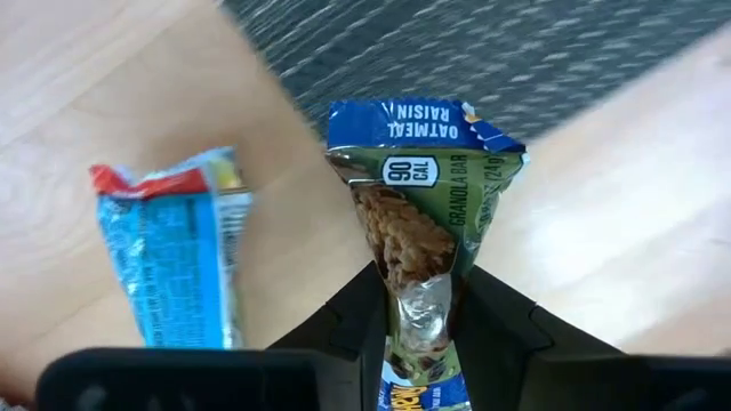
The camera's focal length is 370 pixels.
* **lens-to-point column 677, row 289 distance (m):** 0.160
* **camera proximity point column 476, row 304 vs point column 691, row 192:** point column 476, row 304
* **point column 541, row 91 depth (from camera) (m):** 0.112
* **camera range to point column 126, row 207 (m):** 0.082
